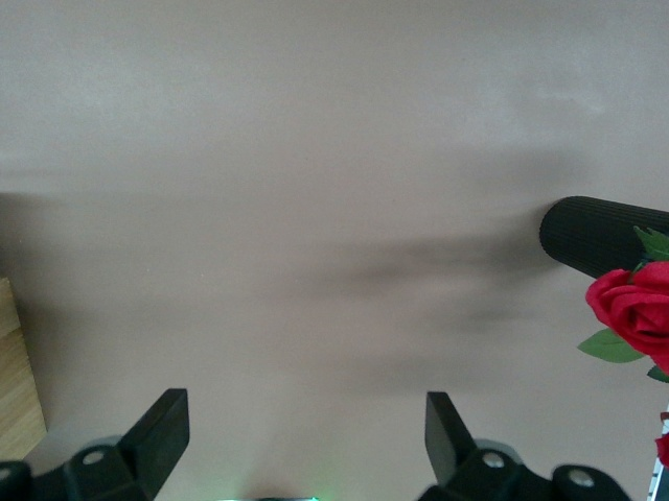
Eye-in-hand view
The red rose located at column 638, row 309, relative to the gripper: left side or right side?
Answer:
I'm going with right.
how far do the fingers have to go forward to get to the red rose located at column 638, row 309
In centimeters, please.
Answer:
6.5cm in the pointing direction.
